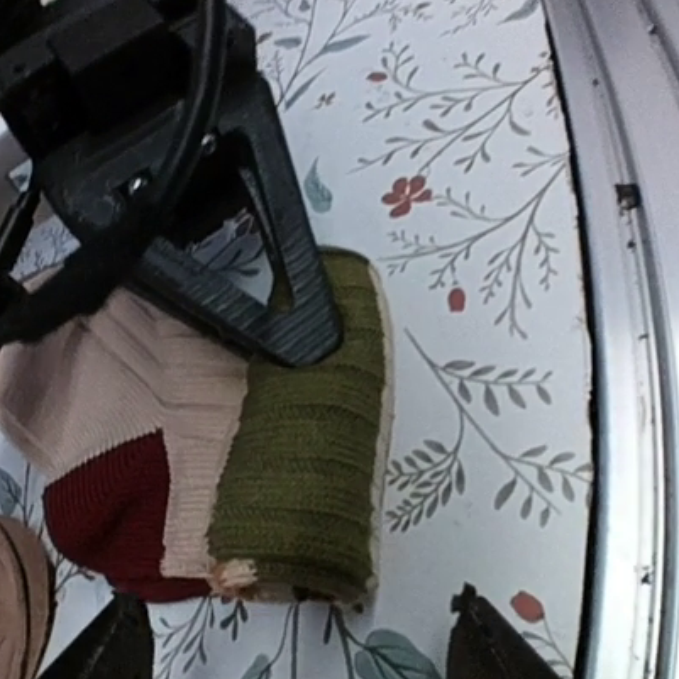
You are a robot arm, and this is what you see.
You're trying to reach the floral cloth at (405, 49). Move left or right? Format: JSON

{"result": "right"}

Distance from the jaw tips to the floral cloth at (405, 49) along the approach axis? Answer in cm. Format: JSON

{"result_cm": 21.0}

